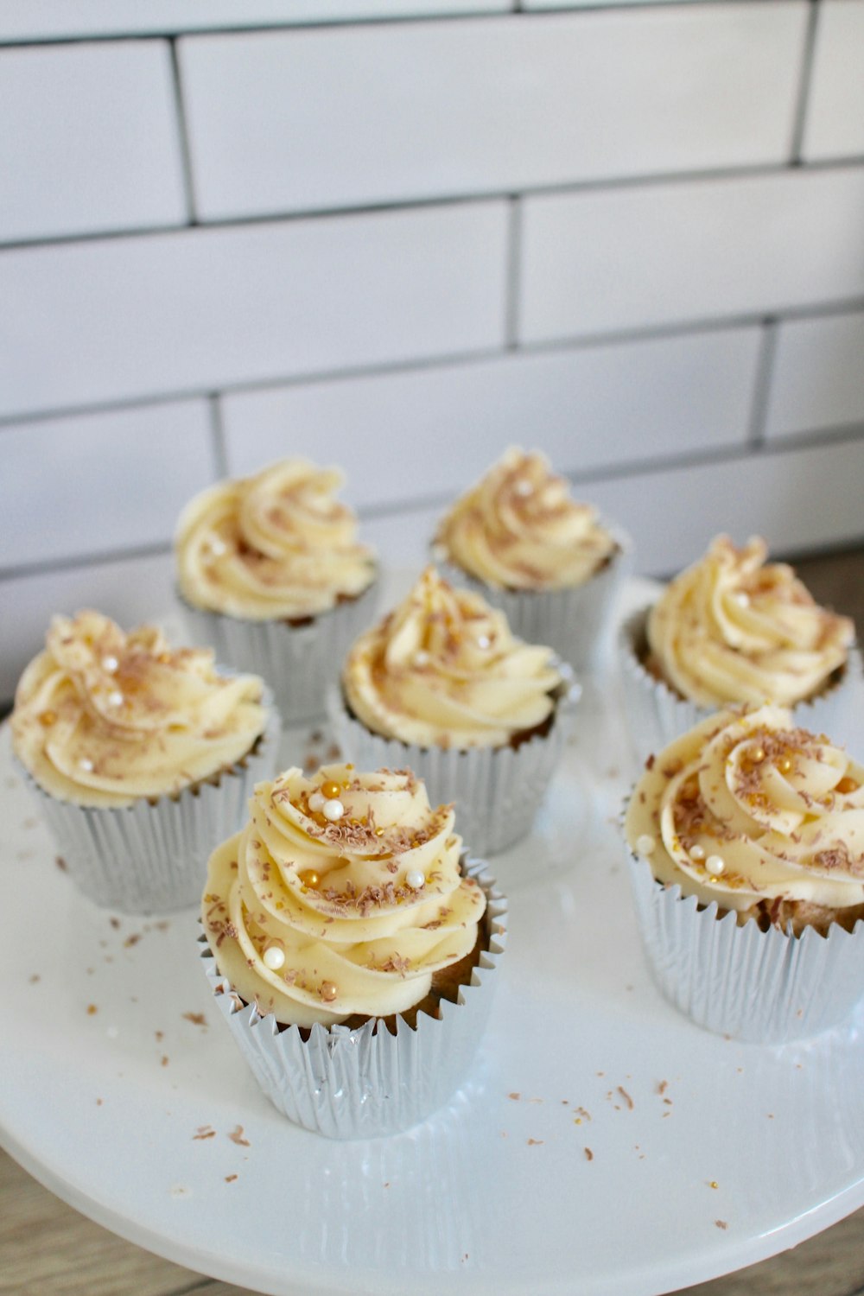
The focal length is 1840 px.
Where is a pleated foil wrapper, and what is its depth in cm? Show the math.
Location: (370, 1051)
Edges: (258, 1083), (488, 1010)
Apparent size = √((488 - 258)² + (1083 - 1010)²) = 241 px
Physical size ≈ 5.8 cm
Depth = focal length × physical size / apparent size = 1840 × 5.8 / 241 = 44.3 cm
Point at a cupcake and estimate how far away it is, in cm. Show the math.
Location: (352, 949)
Edges: (331, 765), (375, 1133)
Apparent size = √((375 - 331)² + (1133 - 765)²) = 371 px
Physical size ≈ 8.9 cm
Depth = focal length × physical size / apparent size = 1840 × 8.9 / 371 = 44.1 cm
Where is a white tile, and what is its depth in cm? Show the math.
Location: (501, 414)
Edges: (225, 441), (750, 386)
Apparent size = √((750 - 225)² + (441 - 386)²) = 528 px
Physical size ≈ 19.5 cm
Depth = focal length × physical size / apparent size = 1840 × 19.5 / 528 = 68.0 cm
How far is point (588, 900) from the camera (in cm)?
51.0
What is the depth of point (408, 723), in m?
0.52
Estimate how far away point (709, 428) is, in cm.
71.7
